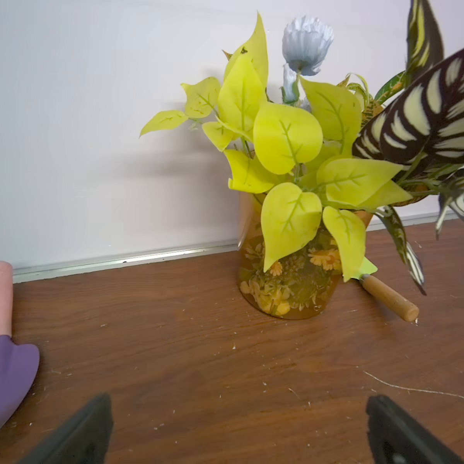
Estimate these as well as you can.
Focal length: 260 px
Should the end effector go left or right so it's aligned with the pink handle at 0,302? left
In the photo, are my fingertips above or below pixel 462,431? above
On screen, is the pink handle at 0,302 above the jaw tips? yes
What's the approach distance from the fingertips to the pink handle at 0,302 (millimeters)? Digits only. 198
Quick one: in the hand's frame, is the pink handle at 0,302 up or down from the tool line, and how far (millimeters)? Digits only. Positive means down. 108
